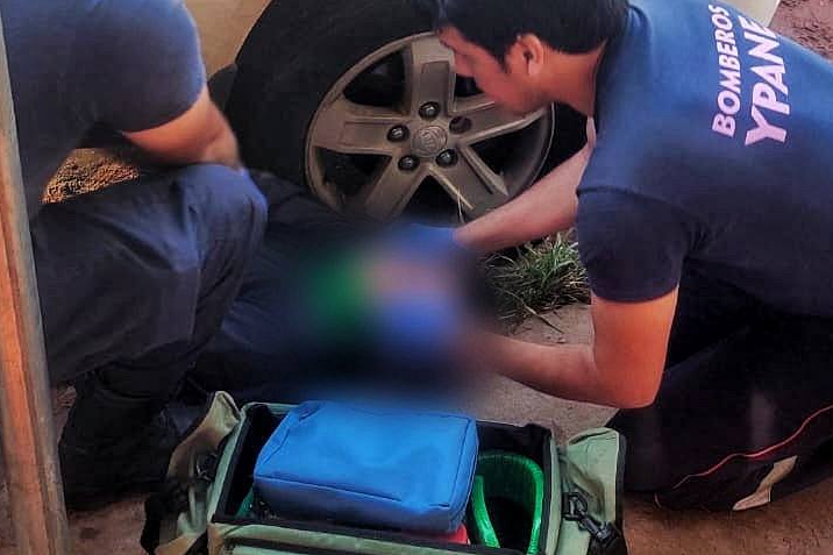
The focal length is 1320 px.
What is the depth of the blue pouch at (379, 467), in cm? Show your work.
Edges: (260, 449), (475, 479)
Physical size: about 29.1 cm
Size in the image = sqrt((475 - 260)^2 + (479 - 449)^2) = 217 px
Distance from the camera = focal length * physical size / size in the image = 1320 * 29.1 / 217 = 177.0 cm
